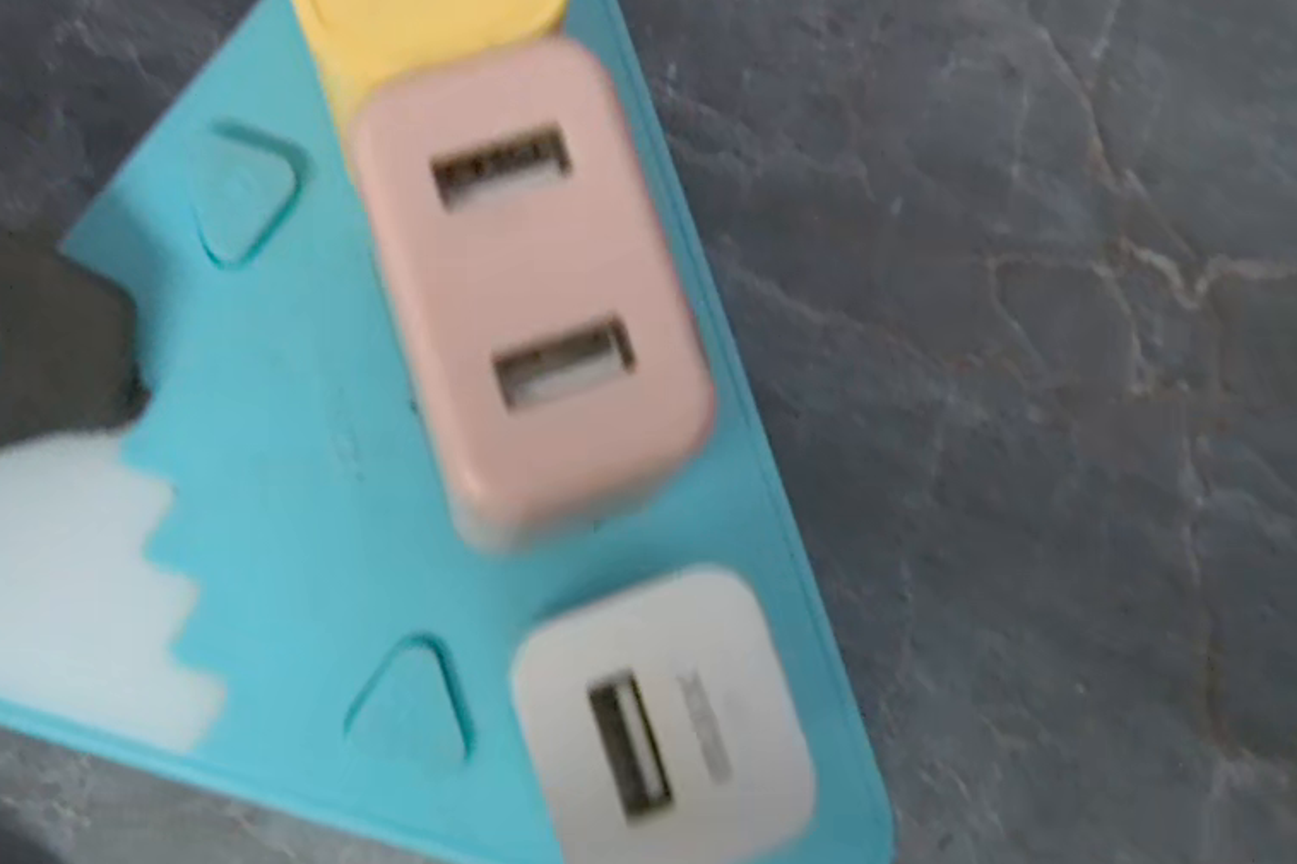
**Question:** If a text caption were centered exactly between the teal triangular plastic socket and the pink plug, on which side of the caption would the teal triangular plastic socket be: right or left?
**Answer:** left

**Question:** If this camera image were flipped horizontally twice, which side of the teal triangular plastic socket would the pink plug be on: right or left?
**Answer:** right

